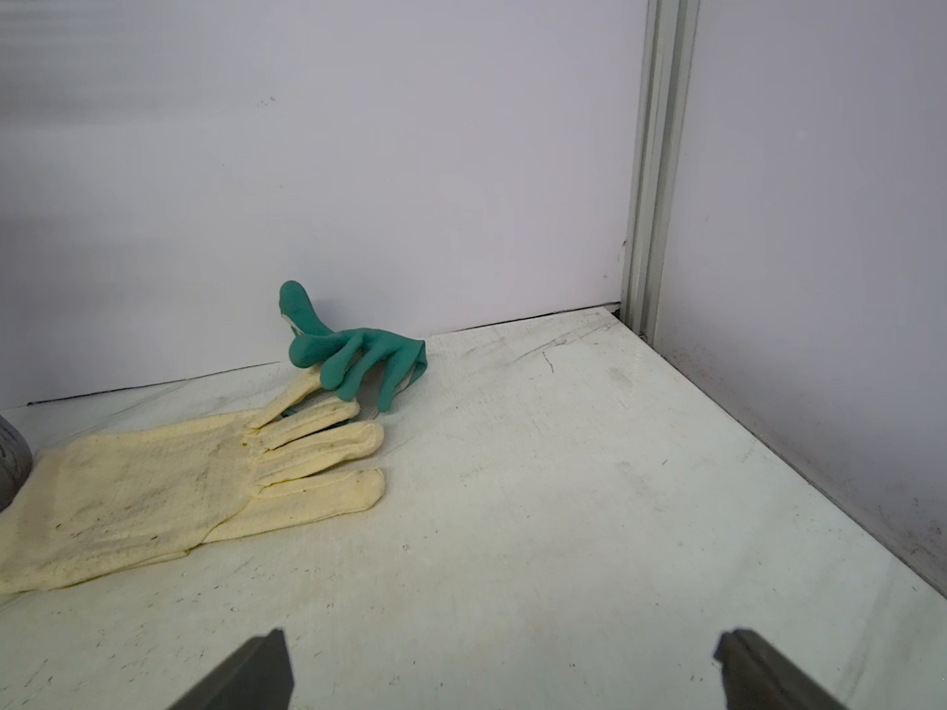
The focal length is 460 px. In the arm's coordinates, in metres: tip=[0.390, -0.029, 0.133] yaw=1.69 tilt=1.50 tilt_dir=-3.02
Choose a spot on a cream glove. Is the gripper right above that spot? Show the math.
Cream glove: at (122, 501)
Spot straight below the gripper: below the picture
Offset right in the picture ≈ -0.255 m
Offset up in the picture ≈ 0.168 m
Picture right, in the arm's axes = (cos(yaw), sin(yaw)) = (cos(1.69), sin(1.69)) = (-0.119, 0.993)
Picture up, in the arm's axes = (-sin(yaw), cos(yaw)) = (-0.993, -0.119)
Move = offset right * picture right + offset up * picture up = -0.255 * (-0.119, 0.993) + 0.168 * (-0.993, -0.119) = (-0.136, -0.273) m
Target = tip + move = (0.390, -0.029) + (-0.136, -0.273) = (0.254, -0.302) m
Distance to move = sqrt((-0.136)^2 + (-0.273)^2) = 0.305 m
Lined up (within 0.02 m)? 0.305 >= 0.02, so no
